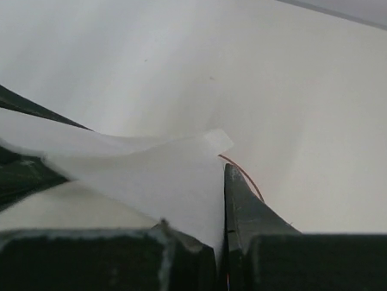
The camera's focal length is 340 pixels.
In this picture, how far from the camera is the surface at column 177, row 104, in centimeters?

48.1 cm

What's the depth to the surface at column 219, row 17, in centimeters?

53.0 cm

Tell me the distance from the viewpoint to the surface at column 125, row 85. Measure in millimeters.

501 mm

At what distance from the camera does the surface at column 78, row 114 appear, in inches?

19.4 in

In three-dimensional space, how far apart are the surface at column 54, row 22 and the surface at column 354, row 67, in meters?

0.476 m

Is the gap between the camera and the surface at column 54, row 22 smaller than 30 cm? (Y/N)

N

